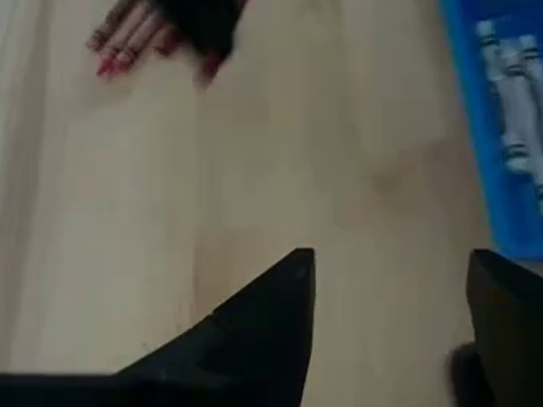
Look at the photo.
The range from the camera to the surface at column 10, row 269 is 13 inches.
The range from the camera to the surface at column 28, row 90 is 15 inches.
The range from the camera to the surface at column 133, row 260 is 11 inches.
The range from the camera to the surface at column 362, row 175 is 10 inches.
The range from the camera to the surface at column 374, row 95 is 10 inches.
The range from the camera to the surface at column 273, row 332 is 3 inches.
